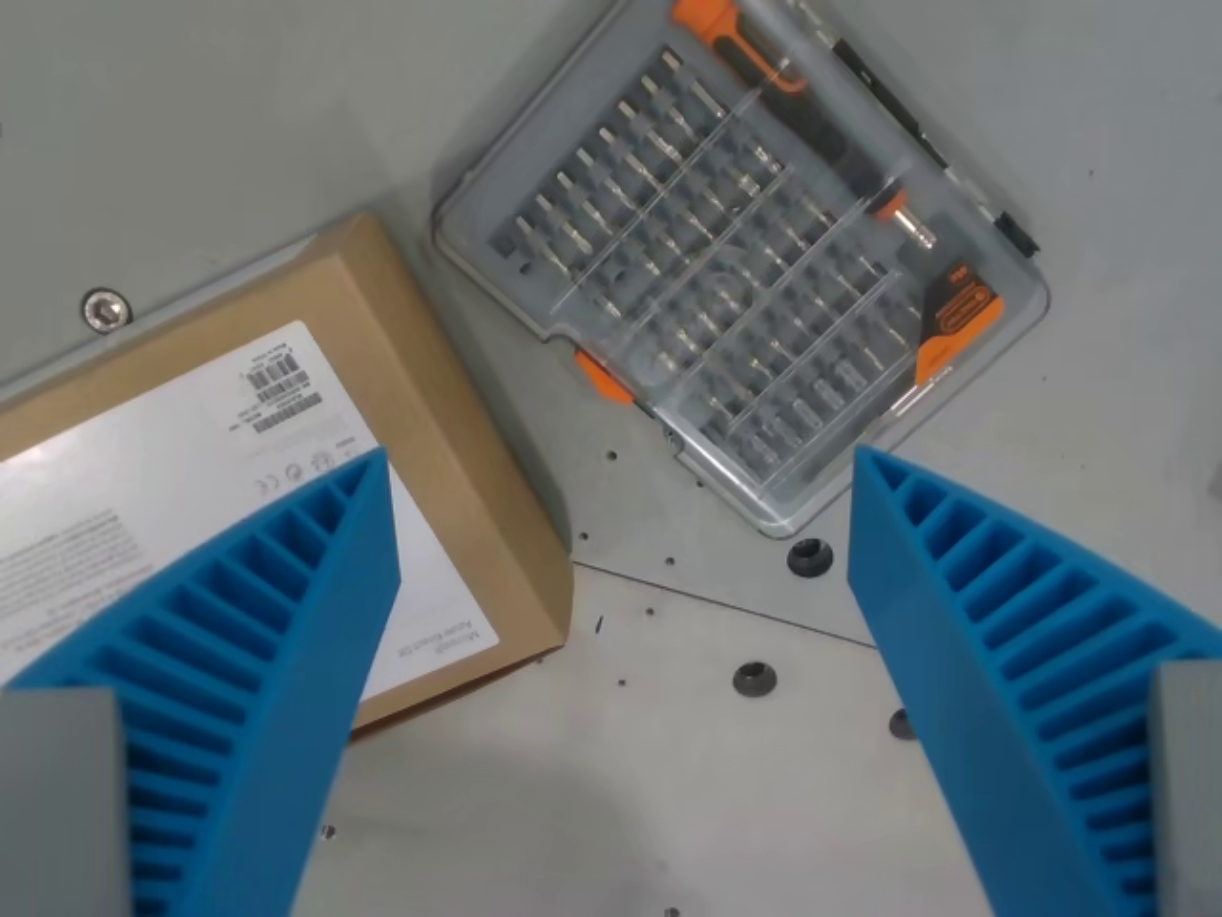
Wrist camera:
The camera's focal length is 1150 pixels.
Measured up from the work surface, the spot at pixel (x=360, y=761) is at 0.0 centimetres.
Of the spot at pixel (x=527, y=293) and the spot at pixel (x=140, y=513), the spot at pixel (x=140, y=513) is higher.
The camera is 39.6 centimetres above the work surface.
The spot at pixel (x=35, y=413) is 6.2 centimetres above the work surface.
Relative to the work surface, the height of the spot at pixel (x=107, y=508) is 6.2 centimetres.
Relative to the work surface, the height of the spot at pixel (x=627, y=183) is 1.6 centimetres.
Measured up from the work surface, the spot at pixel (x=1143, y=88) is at 0.0 centimetres.
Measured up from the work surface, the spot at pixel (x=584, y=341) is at 1.9 centimetres.
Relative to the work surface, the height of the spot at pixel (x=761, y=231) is 1.8 centimetres.
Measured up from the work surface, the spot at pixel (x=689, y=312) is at 1.9 centimetres.
